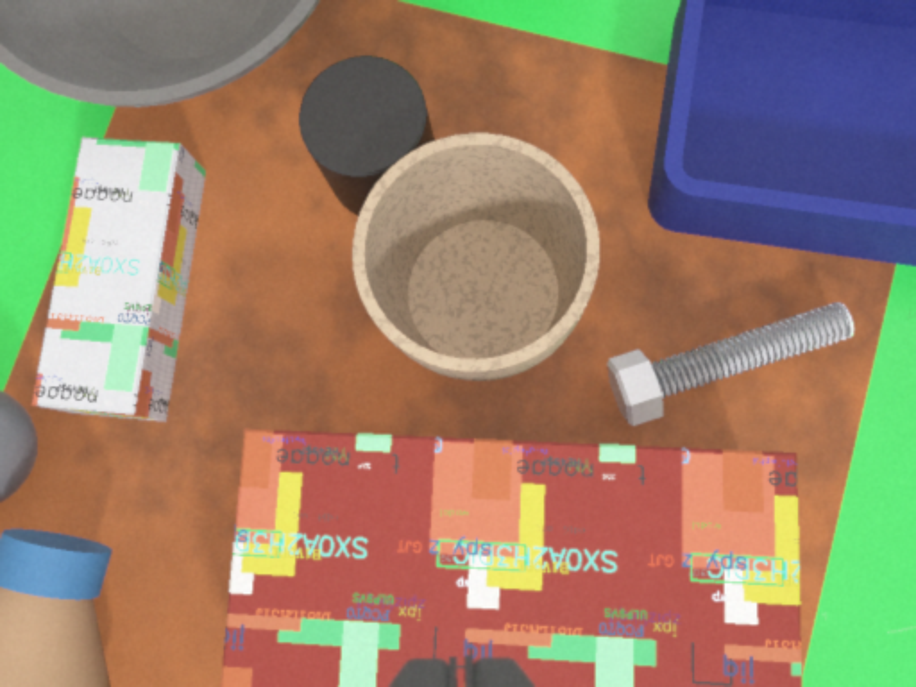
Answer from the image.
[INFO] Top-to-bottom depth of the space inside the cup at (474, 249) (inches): 2 inches
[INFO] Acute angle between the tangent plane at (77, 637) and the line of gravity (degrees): 16°
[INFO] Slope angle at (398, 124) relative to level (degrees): 0°
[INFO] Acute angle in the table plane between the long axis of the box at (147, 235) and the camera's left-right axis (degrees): 84°
